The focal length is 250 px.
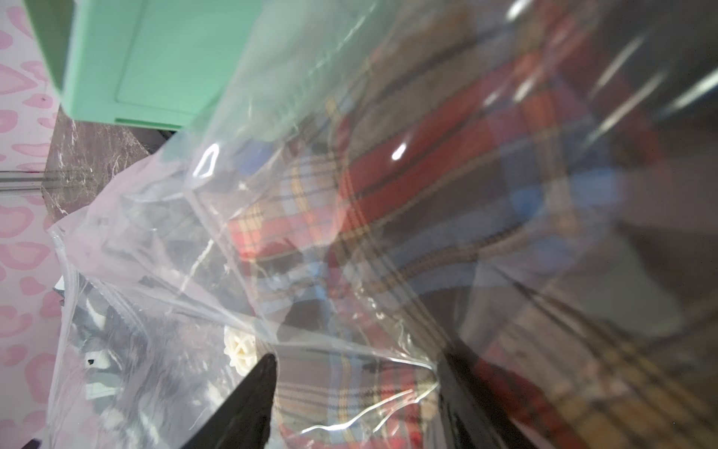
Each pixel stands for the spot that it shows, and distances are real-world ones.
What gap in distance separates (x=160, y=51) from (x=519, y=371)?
0.477 feet

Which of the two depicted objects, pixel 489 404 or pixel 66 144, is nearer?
pixel 489 404

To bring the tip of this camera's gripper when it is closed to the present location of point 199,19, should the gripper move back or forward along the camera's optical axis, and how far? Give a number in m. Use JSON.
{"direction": "back", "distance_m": 0.019}

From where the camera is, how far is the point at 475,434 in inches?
2.70

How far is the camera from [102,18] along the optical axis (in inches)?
2.55

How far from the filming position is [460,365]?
85mm

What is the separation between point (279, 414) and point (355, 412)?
0.154ft

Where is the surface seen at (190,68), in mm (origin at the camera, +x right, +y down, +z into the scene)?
(-60, -53, 90)

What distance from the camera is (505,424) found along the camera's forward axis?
6.3 centimetres

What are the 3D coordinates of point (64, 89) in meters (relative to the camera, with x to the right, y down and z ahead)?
(-0.093, -0.040, 0.080)

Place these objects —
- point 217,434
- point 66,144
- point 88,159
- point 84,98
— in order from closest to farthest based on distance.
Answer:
1. point 217,434
2. point 84,98
3. point 88,159
4. point 66,144

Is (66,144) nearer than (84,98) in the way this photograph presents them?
No

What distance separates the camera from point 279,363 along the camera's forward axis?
14.0cm

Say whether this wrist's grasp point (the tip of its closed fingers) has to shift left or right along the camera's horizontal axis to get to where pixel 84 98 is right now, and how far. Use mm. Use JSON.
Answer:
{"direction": "left", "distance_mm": 89}

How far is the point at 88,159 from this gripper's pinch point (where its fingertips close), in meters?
0.468

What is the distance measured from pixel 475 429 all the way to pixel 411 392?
1.69 inches

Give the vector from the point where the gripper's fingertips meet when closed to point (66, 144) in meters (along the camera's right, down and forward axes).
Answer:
(-0.450, -0.168, 0.294)

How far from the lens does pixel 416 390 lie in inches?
4.21

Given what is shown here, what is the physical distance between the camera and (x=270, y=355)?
3.63 inches

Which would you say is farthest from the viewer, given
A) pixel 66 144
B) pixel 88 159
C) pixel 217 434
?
pixel 66 144

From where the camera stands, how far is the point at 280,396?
0.458 feet

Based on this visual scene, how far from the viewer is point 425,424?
0.109 m

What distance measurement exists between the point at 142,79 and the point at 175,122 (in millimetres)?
25

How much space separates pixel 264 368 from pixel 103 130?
1.252 ft

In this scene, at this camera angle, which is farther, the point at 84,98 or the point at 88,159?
the point at 88,159

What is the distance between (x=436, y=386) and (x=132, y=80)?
0.149 m

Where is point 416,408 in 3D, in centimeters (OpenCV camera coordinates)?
(2.6, 7.3, 10.8)
